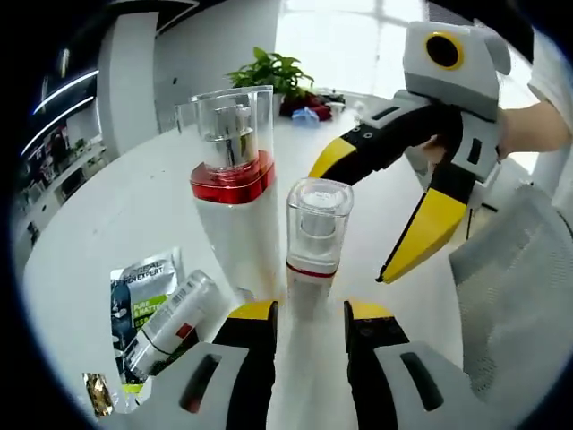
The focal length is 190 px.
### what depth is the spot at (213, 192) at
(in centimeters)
about 7.7 cm

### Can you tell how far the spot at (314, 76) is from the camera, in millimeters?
about 1638 mm

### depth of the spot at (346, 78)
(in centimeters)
about 157.9 cm

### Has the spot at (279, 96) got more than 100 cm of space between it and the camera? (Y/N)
N

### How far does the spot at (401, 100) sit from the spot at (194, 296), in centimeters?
about 22.7 cm

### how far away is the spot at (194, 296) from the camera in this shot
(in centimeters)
about 12.9 cm

